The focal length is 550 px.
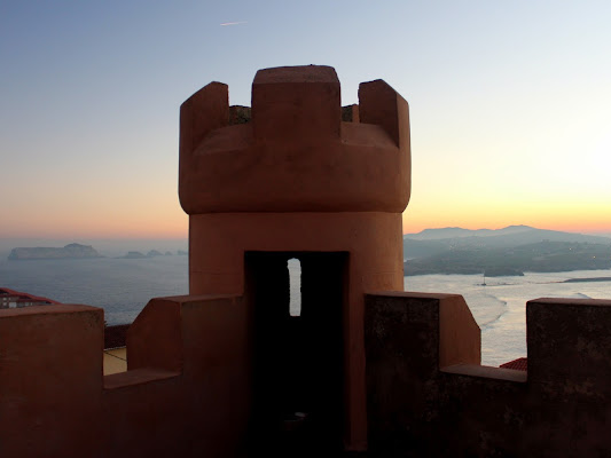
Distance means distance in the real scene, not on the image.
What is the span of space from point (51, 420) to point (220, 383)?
1803 millimetres

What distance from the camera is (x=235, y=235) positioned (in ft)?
19.8

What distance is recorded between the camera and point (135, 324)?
5.22m

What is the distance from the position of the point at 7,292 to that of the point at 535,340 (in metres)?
50.6

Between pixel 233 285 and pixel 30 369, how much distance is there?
2494mm

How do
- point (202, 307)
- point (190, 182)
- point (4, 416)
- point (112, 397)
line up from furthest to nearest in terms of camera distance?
point (190, 182)
point (202, 307)
point (112, 397)
point (4, 416)

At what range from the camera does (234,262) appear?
19.9 ft

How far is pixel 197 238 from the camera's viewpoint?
21.0ft

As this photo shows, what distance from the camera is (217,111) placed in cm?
666

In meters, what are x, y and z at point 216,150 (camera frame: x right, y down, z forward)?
(-0.99, -0.87, 6.05)

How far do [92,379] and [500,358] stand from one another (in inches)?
1679

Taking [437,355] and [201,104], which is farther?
[201,104]

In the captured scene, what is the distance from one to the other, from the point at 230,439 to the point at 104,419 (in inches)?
63.3

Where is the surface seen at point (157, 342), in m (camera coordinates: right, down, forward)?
(-1.40, 1.08, 5.14)

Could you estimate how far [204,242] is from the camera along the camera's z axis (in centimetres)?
630

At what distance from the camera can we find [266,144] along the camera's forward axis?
571cm

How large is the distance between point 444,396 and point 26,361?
3431 millimetres

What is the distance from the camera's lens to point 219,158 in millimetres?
5988

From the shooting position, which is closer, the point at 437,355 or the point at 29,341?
the point at 29,341

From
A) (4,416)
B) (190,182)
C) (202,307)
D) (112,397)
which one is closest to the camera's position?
(4,416)

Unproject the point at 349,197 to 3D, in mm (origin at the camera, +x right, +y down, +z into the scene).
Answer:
(462, -337, 5820)

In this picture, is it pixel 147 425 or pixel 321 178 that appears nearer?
pixel 147 425

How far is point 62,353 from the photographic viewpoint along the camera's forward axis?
408 cm
